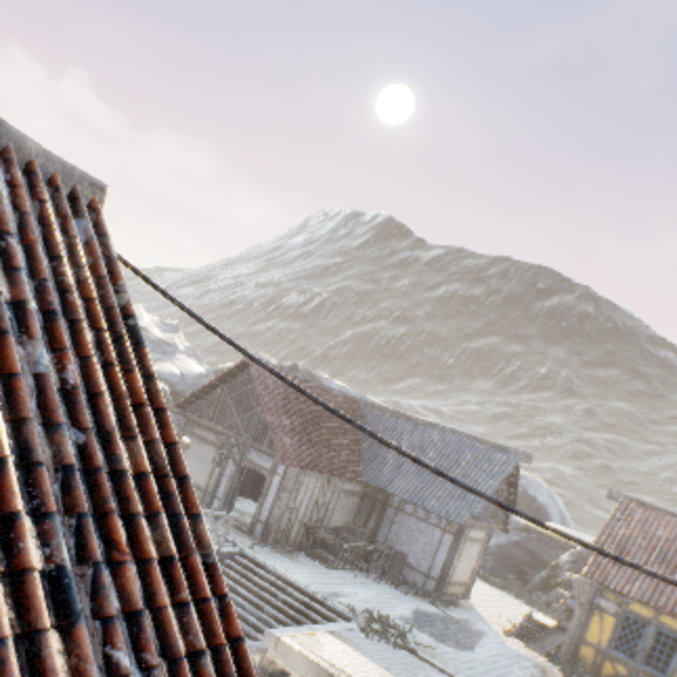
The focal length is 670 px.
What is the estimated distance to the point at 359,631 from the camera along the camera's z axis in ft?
57.1

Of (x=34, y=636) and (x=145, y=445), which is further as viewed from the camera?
(x=145, y=445)

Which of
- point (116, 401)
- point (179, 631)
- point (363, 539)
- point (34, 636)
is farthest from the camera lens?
point (363, 539)

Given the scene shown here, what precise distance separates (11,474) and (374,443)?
26167mm

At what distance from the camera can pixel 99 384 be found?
3236mm

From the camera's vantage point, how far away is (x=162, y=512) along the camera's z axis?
317 cm

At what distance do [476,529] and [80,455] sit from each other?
24816 millimetres

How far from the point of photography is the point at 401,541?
25.9m

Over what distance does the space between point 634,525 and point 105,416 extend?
24.2m

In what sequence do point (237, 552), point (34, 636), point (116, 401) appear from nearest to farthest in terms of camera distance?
point (34, 636), point (116, 401), point (237, 552)

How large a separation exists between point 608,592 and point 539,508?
79.1ft

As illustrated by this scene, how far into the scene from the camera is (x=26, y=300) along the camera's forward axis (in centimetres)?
303

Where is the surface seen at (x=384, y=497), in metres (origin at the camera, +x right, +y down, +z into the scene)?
(1.63, 6.34, 26.71)

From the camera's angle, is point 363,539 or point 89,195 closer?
point 89,195

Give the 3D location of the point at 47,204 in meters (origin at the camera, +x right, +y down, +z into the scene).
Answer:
(-1.67, -0.77, 3.67)

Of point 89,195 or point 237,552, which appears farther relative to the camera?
point 237,552

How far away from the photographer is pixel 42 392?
2.84 m

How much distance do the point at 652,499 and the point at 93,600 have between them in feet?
275

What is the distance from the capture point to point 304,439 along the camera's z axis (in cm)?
2415

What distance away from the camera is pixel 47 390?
285 cm

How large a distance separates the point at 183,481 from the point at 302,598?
54.5 ft

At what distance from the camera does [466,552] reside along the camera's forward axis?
25.8 m

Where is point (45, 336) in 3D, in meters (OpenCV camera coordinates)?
(-1.45, -0.01, 3.11)
